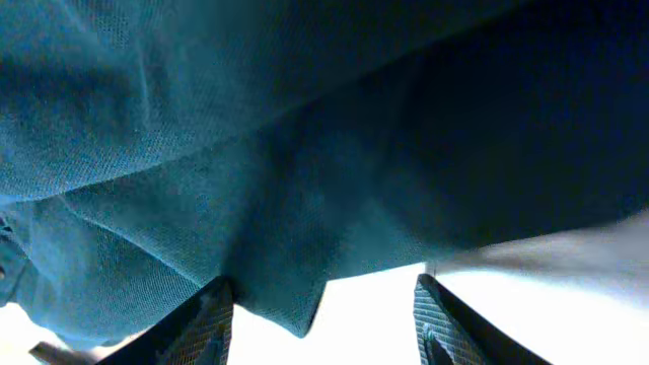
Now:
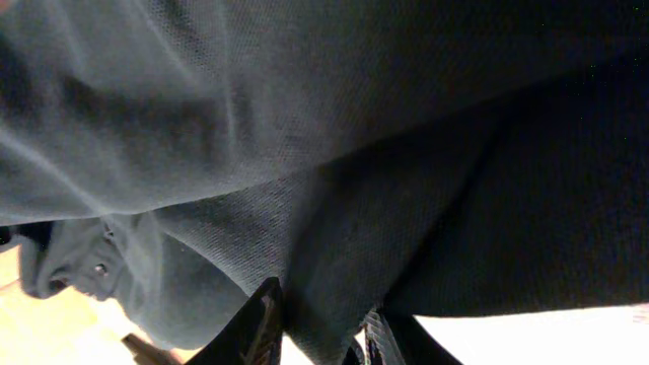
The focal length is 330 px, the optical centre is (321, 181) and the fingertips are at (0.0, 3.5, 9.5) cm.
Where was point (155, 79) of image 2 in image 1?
[52, 44]
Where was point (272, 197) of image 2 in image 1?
[197, 172]
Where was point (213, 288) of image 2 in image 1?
[143, 273]
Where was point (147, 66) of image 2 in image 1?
[41, 28]
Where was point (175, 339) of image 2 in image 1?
[99, 334]
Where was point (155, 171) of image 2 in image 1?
[59, 148]
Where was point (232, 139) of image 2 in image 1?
[147, 108]
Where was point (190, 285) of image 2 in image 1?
[116, 273]
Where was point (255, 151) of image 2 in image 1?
[172, 120]
